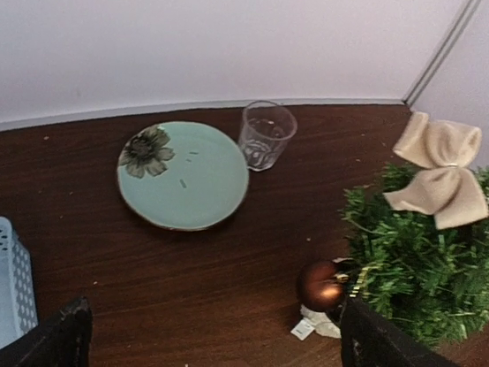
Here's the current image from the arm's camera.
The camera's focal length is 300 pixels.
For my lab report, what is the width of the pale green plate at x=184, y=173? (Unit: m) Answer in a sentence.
The physical width of the pale green plate at x=184, y=173 comes out to 0.195m.
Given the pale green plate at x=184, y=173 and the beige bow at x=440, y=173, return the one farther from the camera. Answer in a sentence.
Comparing how far the pale green plate at x=184, y=173 and the beige bow at x=440, y=173 are from the camera, the farther is the pale green plate.
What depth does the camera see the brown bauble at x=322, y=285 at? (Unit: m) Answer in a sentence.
From the viewpoint of this photo, the brown bauble at x=322, y=285 is 0.223m away.
